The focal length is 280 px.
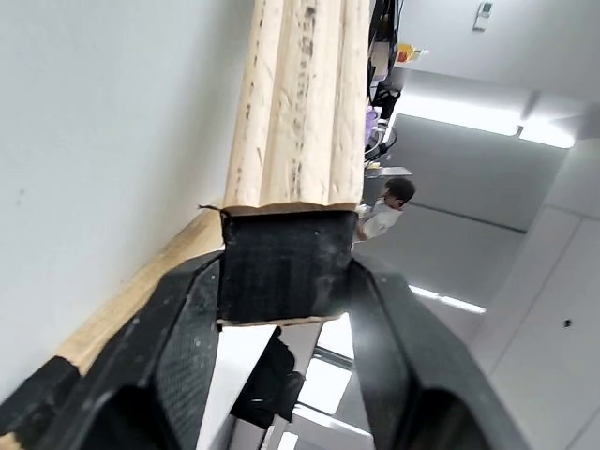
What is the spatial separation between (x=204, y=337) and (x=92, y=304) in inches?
1.96

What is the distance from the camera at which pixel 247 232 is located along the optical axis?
94 mm

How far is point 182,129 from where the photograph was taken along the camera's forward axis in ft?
0.373

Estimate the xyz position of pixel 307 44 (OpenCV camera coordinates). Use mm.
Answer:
(4, -73, 106)

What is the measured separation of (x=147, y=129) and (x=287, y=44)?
61 mm

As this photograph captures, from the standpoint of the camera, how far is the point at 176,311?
0.064 m

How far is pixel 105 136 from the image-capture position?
0.085m

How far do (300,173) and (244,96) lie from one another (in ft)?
0.124

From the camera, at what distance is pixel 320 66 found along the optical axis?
0.344 feet

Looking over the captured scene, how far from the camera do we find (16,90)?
2.38 inches

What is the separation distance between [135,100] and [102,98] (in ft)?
0.039

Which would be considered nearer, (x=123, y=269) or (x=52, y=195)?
(x=52, y=195)

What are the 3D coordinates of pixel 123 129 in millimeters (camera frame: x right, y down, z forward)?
(-54, -35, 90)

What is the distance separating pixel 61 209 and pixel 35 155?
0.016 m

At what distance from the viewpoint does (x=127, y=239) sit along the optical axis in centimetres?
10.4

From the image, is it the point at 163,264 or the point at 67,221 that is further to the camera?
the point at 163,264

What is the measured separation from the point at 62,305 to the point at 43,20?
0.248ft

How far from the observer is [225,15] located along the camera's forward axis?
0.392ft

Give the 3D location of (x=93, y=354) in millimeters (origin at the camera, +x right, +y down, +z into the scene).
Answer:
(-69, 39, 97)

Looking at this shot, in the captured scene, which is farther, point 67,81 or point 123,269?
point 123,269

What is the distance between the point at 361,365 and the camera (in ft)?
0.256
